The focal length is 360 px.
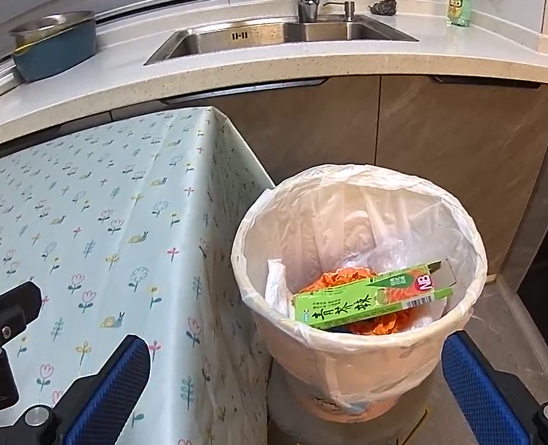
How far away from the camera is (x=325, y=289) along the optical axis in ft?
1.290

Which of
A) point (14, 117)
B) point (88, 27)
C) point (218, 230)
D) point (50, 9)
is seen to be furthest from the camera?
point (50, 9)

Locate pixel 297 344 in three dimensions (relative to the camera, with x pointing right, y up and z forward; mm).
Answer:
(19, -102, 291)

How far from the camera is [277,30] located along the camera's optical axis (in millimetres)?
969

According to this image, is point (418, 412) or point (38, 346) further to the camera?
point (418, 412)

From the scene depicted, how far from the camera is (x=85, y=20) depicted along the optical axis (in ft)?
2.610

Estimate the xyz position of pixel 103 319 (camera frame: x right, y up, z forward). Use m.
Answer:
(-0.139, -0.077, 0.265)

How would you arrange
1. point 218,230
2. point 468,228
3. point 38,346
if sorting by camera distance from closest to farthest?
1. point 38,346
2. point 468,228
3. point 218,230

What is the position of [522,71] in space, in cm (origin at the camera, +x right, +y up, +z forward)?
(52.2, 33.1, 59.3)

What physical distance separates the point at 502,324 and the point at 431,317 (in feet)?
2.885

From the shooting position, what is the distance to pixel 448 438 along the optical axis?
0.748 m

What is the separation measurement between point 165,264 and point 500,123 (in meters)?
0.765

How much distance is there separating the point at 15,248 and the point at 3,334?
31.6 centimetres

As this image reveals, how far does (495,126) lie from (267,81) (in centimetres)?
51.9

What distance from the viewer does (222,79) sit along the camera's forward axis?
22.99 inches

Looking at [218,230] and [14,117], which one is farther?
[14,117]

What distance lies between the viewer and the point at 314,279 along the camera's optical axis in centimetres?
50.3

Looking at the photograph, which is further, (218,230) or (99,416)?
(218,230)

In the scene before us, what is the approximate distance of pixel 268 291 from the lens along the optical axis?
392 millimetres

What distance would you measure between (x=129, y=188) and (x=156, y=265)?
149 millimetres

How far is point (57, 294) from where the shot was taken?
290 millimetres

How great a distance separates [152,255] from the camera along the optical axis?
0.316 metres

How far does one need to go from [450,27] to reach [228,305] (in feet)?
3.243
